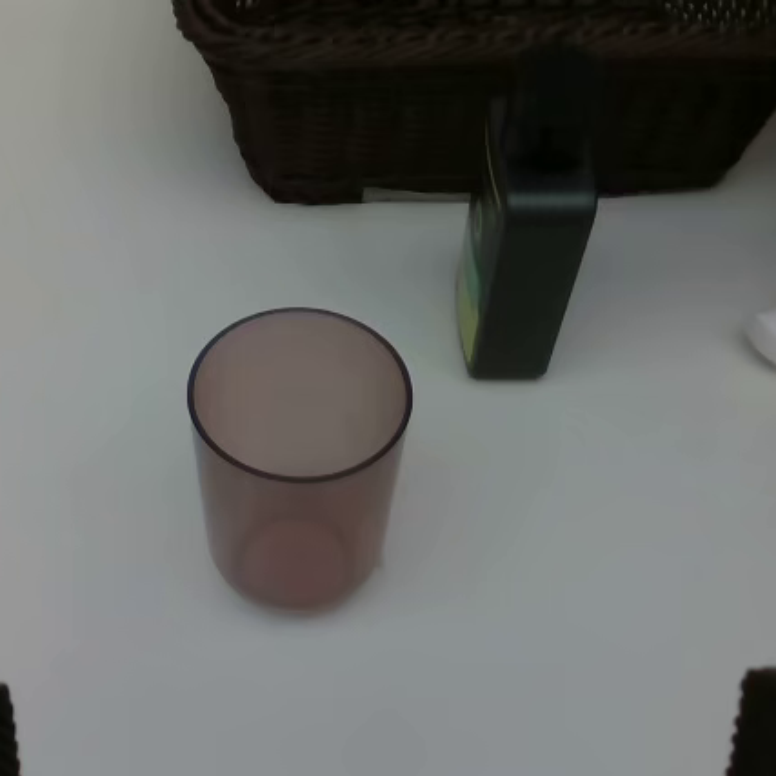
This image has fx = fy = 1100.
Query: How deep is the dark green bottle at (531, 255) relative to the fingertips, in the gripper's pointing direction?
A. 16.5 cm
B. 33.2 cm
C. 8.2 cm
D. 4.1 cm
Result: B
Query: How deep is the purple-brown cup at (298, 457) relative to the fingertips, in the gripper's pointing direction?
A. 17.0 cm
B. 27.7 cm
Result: B
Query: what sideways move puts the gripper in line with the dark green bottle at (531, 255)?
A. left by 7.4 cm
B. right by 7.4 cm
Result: B
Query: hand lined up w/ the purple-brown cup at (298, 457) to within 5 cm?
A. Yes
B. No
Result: B
